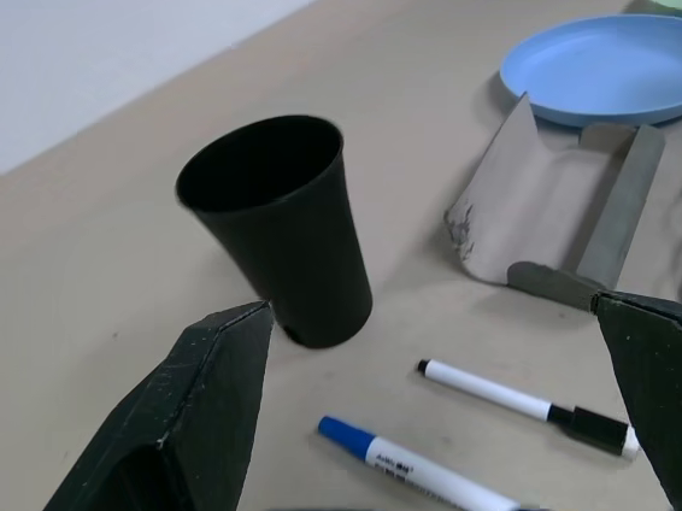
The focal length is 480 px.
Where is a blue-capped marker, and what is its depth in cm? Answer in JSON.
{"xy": [413, 469], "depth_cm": 20.1}
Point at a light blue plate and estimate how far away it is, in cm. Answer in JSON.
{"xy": [635, 70], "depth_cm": 40.0}
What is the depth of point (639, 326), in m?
0.09
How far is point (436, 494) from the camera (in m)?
0.20
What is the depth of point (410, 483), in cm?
20.0
